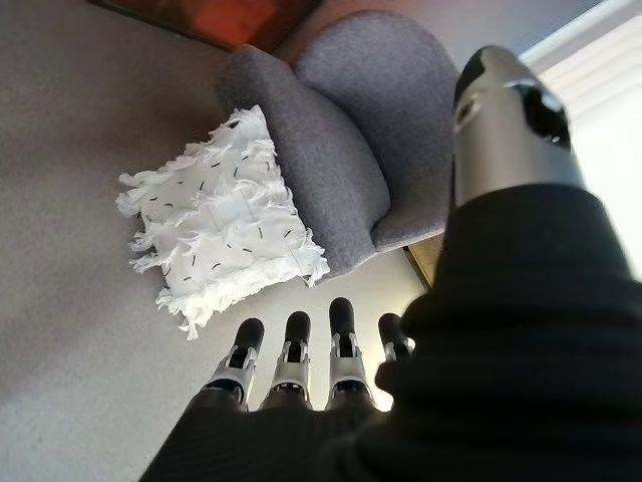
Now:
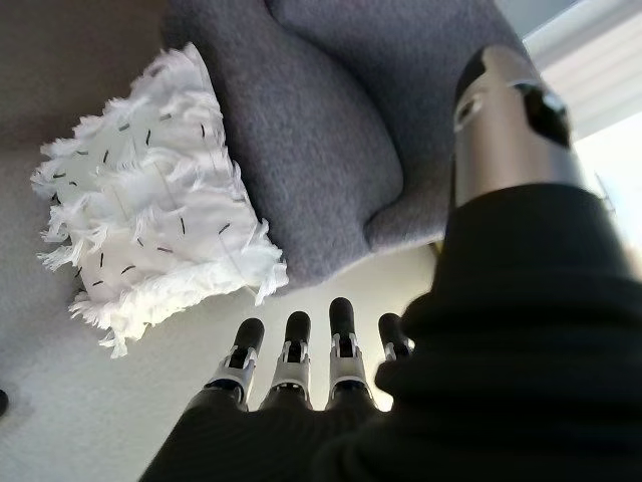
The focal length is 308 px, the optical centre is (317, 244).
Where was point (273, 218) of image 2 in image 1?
[313, 227]
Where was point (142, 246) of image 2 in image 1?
[231, 248]
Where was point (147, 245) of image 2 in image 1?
[235, 247]
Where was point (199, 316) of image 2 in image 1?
[242, 308]
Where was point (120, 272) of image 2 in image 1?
[209, 269]
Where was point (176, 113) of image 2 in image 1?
[251, 155]
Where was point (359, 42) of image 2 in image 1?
[355, 92]
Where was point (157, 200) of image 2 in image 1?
[242, 215]
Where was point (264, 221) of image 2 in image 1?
[308, 229]
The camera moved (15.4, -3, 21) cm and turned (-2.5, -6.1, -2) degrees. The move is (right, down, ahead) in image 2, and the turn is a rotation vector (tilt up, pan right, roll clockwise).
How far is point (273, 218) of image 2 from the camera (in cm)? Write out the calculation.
In image 1: (313, 227)
Lens distortion: small
With the camera's turn undone = (313, 227) rotated by (2.5, 6.1, 2) degrees = (347, 214)
Shift in x = 347 - 273 = 74 px
Pixels from centre = 347 - 317 = 30 px
Depth = (focal length * move right - pixels from centre * move ahead) / shift = (308 * 15.4 - 30 * 21) / 74 = (4743.2 - 630) / 74 = 4113.2 / 74 = 55.6 cm
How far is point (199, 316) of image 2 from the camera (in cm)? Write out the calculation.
In image 1: (242, 308)
Lens distortion: small
With the camera's turn undone = (242, 308) rotated by (2.5, 6.1, 2) degrees = (275, 291)
Shift in x = 275 - 199 = 76 px
Pixels from centre = 275 - 317 = -42 px
Depth = (focal length * move right - pixels from centre * move ahead) / shift = (308 * 15.4 - (-42) * 21) / 76 = (4743.2 - (-882)) / 76 = 5625.2 / 76 = 74.0 cm
